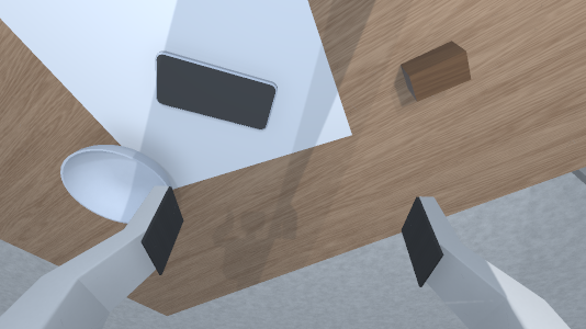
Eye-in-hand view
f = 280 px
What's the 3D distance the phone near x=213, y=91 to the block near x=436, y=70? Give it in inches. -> 10.0
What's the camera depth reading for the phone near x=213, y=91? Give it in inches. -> 13.5
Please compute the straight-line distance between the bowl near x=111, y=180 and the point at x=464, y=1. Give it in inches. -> 21.1
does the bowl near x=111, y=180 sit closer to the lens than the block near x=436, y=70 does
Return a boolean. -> false
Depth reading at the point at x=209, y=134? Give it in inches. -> 15.5
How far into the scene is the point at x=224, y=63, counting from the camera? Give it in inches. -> 12.9
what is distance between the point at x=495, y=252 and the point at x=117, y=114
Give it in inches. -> 102.8
